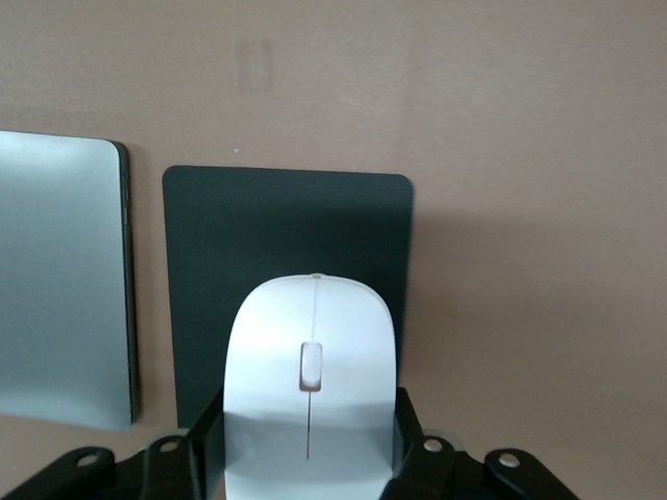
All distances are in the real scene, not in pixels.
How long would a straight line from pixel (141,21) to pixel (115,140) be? 72 millimeters
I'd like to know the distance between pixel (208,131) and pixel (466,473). 225 millimeters
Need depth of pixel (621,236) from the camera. 235 millimeters
